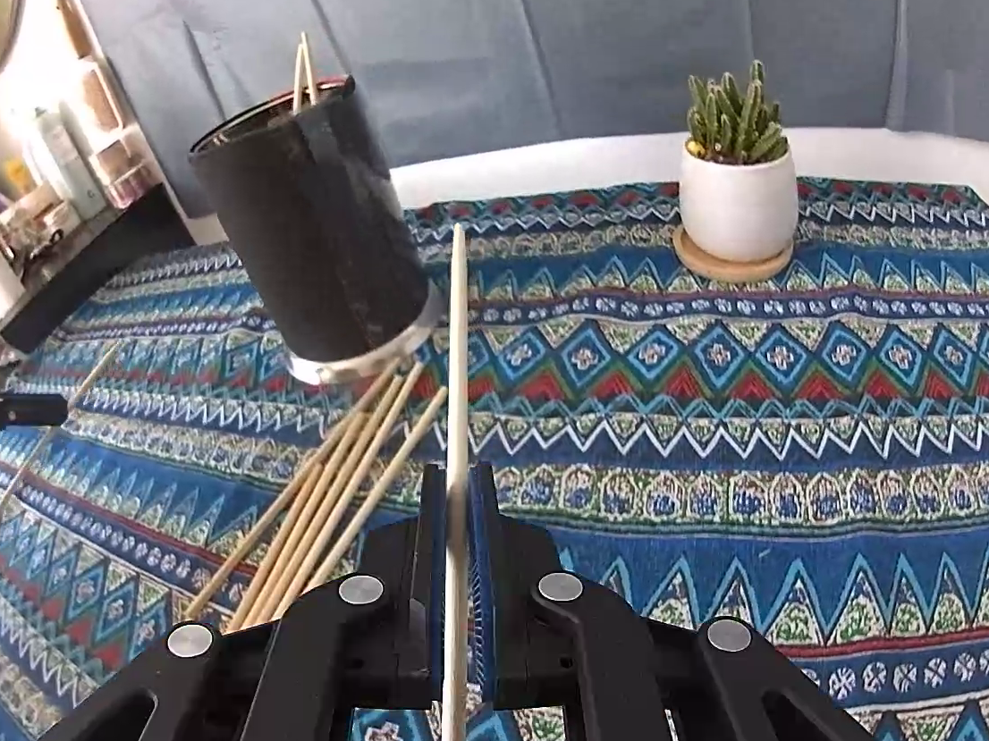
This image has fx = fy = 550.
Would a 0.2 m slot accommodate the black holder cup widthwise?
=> Yes
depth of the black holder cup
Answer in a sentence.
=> It's 0.272 m away.
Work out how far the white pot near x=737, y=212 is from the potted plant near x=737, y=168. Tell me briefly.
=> Around 0.027 m, point to point.
